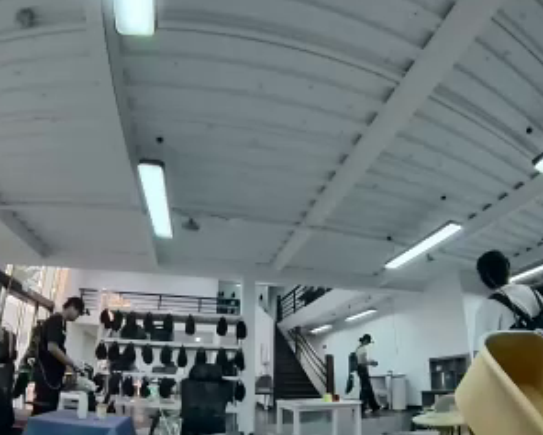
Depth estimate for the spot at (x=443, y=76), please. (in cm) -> 166.8 cm
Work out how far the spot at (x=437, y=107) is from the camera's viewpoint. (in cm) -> 214.7 cm
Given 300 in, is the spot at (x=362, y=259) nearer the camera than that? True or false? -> true
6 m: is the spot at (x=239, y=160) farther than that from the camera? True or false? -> false
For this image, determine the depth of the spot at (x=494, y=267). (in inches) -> 53.4 in
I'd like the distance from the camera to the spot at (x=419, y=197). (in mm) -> 3164 mm
